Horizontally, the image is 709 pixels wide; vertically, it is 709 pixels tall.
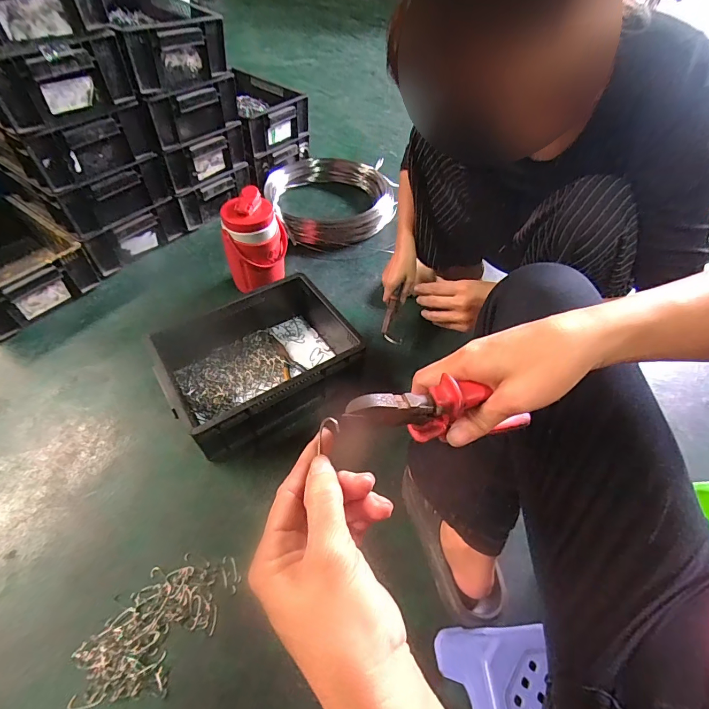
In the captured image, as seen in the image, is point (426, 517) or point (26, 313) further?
point (26, 313)

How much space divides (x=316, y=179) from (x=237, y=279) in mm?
525

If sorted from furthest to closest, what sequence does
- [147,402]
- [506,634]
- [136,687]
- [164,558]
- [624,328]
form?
[147,402] > [164,558] > [136,687] > [506,634] > [624,328]

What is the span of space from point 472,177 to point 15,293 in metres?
0.93

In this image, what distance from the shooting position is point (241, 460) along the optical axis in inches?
26.95

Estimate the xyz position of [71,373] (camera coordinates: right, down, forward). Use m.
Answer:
(-0.581, 0.039, 0.799)

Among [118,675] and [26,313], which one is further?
[26,313]

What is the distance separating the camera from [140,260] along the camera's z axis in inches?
39.58

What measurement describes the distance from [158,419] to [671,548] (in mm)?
749

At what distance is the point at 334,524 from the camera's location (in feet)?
0.64

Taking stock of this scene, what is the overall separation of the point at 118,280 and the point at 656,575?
1.11m

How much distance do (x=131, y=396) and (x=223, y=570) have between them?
1.279ft

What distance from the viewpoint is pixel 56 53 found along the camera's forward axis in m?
0.67

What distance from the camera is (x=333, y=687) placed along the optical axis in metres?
0.16

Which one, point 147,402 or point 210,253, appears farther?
point 210,253

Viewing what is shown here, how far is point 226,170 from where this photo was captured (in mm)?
1084

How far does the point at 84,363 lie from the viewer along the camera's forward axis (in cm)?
81.4

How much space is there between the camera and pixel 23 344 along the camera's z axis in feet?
2.76

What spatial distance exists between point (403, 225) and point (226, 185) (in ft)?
2.00

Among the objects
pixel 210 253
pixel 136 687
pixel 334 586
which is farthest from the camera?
pixel 210 253

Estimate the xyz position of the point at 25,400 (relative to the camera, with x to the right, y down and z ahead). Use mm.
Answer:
(-641, 90, 757)

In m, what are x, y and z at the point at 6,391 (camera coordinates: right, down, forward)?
(-0.693, 0.073, 0.773)

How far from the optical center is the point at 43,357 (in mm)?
826
